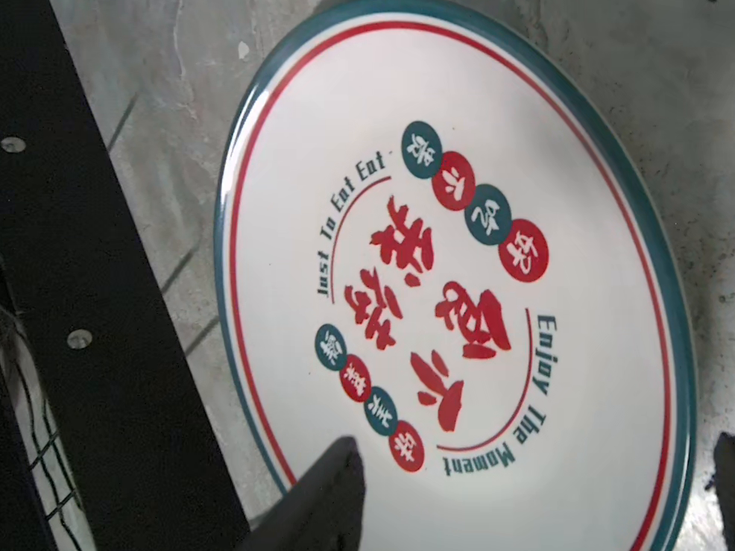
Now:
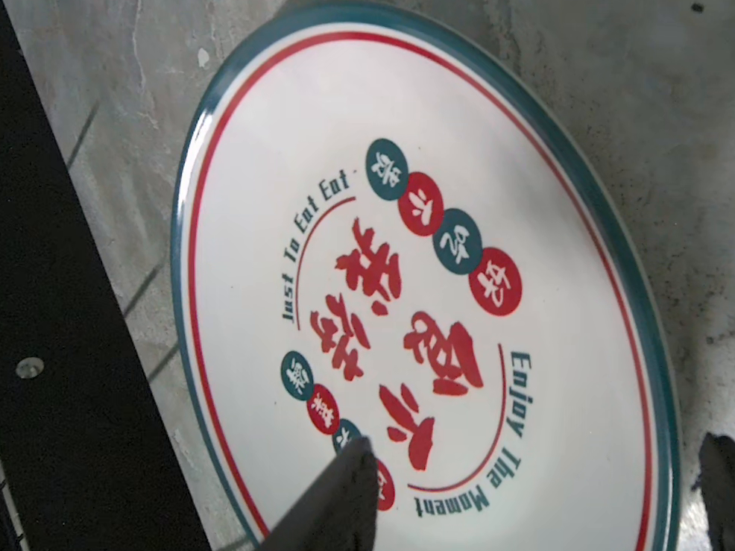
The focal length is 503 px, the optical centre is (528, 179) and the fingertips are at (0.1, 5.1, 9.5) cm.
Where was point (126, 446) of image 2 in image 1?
[167, 417]
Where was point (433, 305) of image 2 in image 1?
[464, 275]
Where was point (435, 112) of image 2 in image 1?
[470, 94]
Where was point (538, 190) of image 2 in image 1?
[567, 163]
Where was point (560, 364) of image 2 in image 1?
[584, 325]
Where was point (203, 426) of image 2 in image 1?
[242, 397]
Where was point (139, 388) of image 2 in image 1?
[176, 363]
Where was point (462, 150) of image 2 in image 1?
[494, 129]
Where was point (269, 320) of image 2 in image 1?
[304, 295]
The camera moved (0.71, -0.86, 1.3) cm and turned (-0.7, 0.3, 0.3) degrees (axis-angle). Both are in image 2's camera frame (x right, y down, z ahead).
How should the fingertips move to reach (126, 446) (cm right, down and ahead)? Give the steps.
In image 1: (167, 417)
Lens distortion: small
Without the rotation = (167, 417) rotated by (0.7, -0.3, -0.3) degrees = (166, 412)
Parallax in x = 166 - 126 = 40 px
Pixels from centre = 166 - 528 = -362 px
Depth = (focal length * move right - pixels from centre * move ahead) / parallax = (503 * 0.71 - (-362) * 1.3) / 40 = (357.13 - (-470.6)) / 40 = 827.73 / 40 = 20.7 cm
Right of the camera ~ -16.6 cm
Down from the camera ~ 10.3 cm
From the fingertips = (right, down, depth) - fingertips = (-16.6, 10.3, 20.7) - (0.1, 5.1, 9.5) = (-16.7, 5.2, 11.2) cm
Would closing now pinch that exact spot? no
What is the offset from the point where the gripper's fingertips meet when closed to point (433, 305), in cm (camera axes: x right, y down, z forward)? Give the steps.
In image 1: (464, 275)
Lens distortion: small
Without the rotation = (464, 275) rotated by (0.7, -0.3, -0.3) degrees = (462, 269)
Parallax in y = 269 - 305 = -36 px
Pixels from centre = 269 - 179 = 90 px
Depth = (focal length * move down - pixels from centre * move ahead) / parallax = (503 * (-0.86) - 90 * 1.3) / (-36) = (-432.58 - 117) / (-36) = -549.58 / (-36) = 15.3 cm
Right of the camera ~ -2.9 cm
Down from the camera ~ 3.6 cm
From the fingertips = (right, down, depth) - fingertips = (-2.9, 3.6, 15.3) - (0.1, 5.1, 9.5) = (-3.0, -1.5, 5.8) cm
Would closing now pinch that exact spot? no
